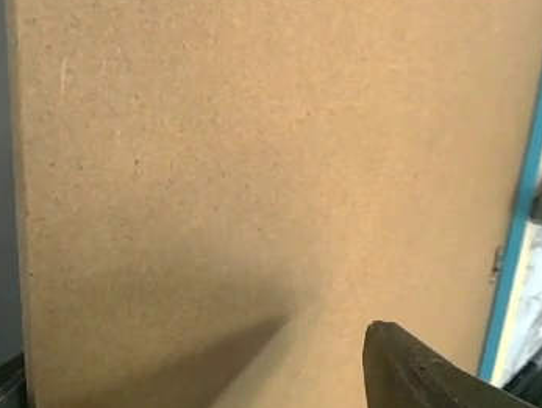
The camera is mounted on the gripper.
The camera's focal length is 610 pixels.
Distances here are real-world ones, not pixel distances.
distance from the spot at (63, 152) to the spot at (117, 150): 1.1 centimeters.
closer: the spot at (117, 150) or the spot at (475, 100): The spot at (117, 150).
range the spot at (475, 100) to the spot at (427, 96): 5.2 centimeters.
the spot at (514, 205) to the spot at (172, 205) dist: 27.3 centimeters.
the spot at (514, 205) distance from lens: 34.1 centimeters.
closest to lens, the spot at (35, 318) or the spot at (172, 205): The spot at (35, 318).
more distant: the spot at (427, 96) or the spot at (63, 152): The spot at (427, 96).
